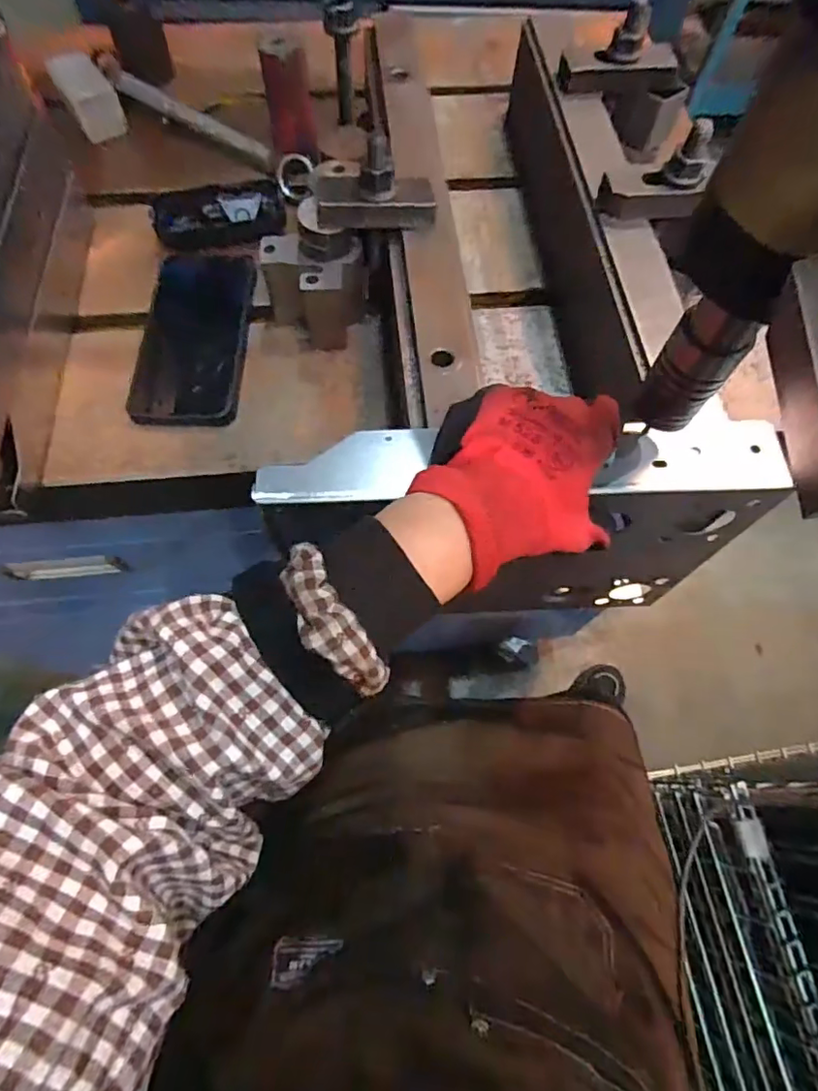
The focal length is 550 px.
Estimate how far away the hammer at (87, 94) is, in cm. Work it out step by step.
Edge pixels: (65, 53), (270, 173)
Real size across the line of sight ≈ 23.2 cm
Size in pixels = √((270 - 65)² + (173 - 53)²) = 238 px
Distance = focal length · real size / size in pixels = 550 · 23.2 / 238 = 53.6 cm
